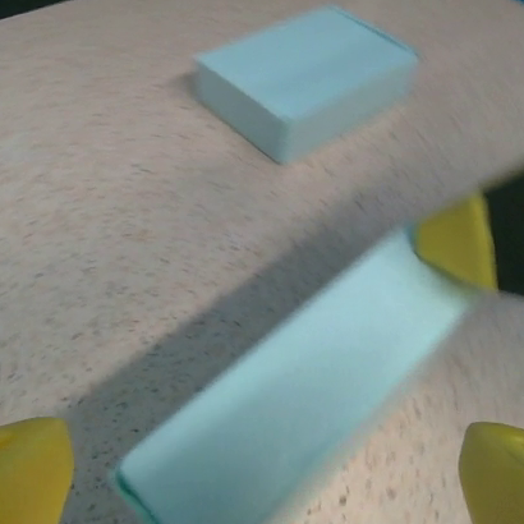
Looking at this picture, how long is the light blue box @ (297, 84)? 16.0 cm.
Report the depth value at the light blue box @ (297, 84). 36.9 cm.
